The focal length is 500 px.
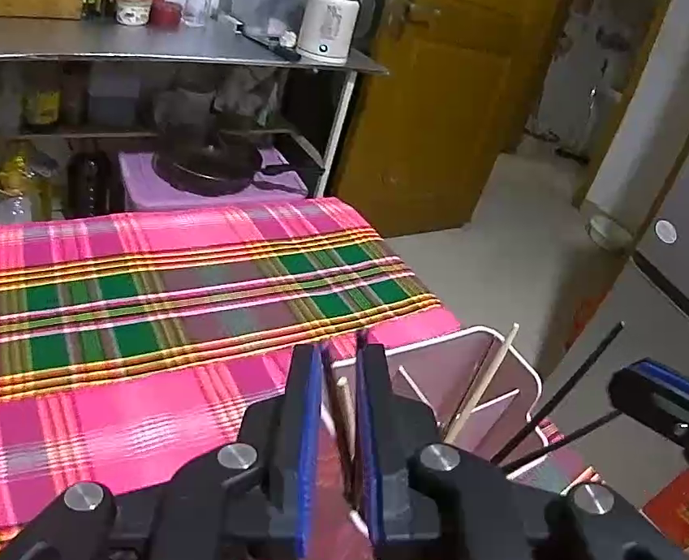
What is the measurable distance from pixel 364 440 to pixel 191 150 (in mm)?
1408

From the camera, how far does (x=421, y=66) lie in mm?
1529

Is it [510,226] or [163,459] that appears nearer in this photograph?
[163,459]

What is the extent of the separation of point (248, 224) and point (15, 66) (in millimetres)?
1032

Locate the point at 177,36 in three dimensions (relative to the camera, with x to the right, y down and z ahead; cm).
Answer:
(-44.9, -63.9, 115.9)

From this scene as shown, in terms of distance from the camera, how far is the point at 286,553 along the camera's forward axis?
7.2cm

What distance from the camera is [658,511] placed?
3.594 ft

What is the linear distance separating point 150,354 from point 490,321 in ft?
5.12

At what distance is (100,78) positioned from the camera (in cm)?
124.5

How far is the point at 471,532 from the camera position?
2.54 inches

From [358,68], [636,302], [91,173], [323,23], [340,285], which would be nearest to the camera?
[340,285]

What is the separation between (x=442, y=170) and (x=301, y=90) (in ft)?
2.17

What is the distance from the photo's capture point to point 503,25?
1593 mm

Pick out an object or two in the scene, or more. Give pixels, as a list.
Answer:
- pale stick [346,414]

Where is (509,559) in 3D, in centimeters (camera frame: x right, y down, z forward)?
(2.3, 3.9, 5.9)

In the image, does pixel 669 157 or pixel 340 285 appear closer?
pixel 340 285

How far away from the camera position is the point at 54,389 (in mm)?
349

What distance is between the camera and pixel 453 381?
1.151 feet
